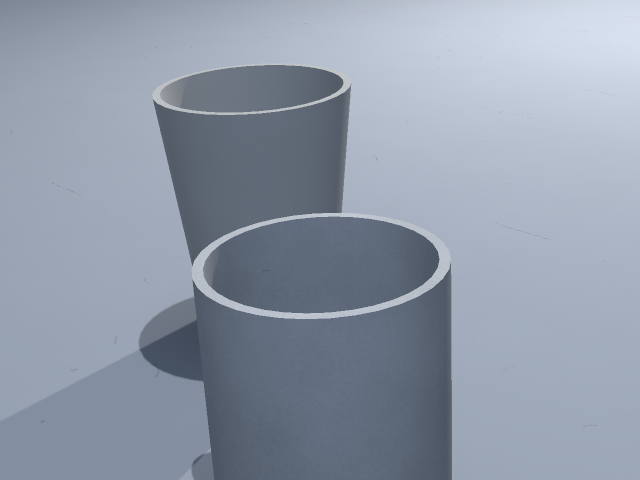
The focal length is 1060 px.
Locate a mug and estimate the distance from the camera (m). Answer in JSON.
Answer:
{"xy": [332, 364], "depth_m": 0.252}

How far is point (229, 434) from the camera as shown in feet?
0.896

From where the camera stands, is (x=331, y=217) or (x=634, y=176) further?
(x=634, y=176)

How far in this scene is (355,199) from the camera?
22.98 inches

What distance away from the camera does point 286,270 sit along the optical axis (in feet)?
1.021

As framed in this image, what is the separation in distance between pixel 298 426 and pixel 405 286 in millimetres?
63

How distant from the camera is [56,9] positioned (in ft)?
3.931

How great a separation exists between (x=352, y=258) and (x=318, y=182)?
0.314ft

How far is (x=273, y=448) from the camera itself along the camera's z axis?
0.264 m

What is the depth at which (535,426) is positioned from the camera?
36.8 centimetres

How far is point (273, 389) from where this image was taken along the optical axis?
0.257 metres

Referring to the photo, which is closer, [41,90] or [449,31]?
[41,90]

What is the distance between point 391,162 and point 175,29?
1.589 ft

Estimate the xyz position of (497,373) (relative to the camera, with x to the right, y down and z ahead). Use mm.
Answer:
(68, 51, 402)

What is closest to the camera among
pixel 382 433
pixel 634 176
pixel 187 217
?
pixel 382 433

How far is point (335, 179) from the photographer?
0.411 meters

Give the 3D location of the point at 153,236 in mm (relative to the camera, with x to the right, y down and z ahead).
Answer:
(-87, -2, 549)
